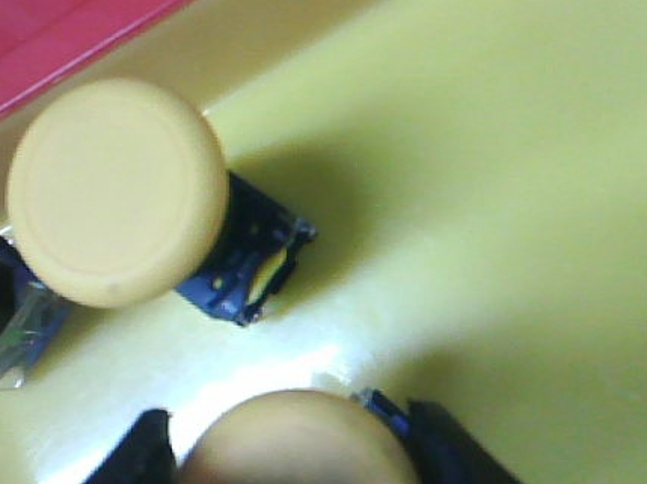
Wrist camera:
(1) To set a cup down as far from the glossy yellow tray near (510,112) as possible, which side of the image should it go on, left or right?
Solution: left
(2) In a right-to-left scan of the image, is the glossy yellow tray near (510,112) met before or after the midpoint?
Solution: before
